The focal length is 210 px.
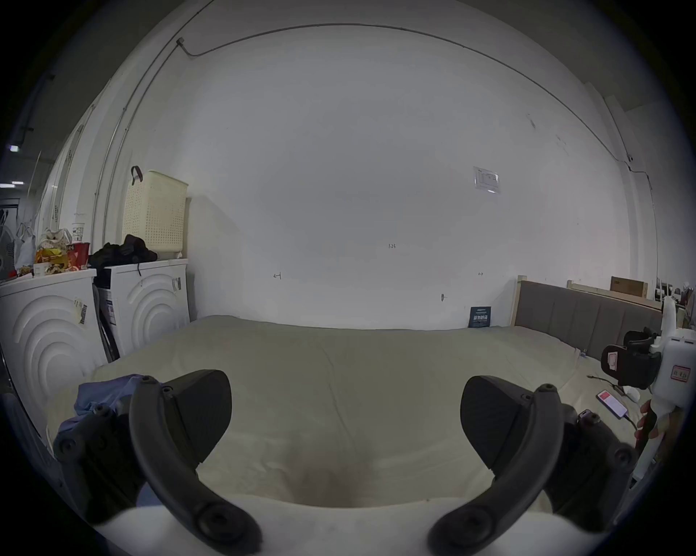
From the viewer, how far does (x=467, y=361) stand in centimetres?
69.7

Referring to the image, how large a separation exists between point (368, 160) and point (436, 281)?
818mm

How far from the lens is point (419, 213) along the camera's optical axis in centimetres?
110.4

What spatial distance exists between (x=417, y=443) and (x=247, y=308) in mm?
1145

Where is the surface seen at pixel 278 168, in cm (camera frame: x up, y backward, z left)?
(66.0, -107.2, 41.9)

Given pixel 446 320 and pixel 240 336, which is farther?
pixel 446 320

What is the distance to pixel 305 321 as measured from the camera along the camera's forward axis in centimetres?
116.5

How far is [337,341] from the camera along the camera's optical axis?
903mm

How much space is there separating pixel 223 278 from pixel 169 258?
1.263 ft

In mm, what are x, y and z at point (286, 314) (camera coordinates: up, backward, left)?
(-205, -1162, 365)

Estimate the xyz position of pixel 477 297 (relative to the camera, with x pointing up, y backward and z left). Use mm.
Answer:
(-118, -1157, -836)

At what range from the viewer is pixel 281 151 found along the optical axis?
3.472 ft

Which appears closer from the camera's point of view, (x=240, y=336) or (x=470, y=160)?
(x=240, y=336)

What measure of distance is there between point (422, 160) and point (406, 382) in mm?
1184

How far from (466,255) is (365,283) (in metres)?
0.651

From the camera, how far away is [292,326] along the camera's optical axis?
42.24 inches

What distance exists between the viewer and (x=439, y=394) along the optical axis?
0.509m

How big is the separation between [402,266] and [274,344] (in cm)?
78.4

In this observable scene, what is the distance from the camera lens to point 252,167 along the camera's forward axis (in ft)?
3.506

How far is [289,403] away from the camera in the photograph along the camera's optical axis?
1.499 ft

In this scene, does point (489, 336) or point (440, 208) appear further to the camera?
point (440, 208)
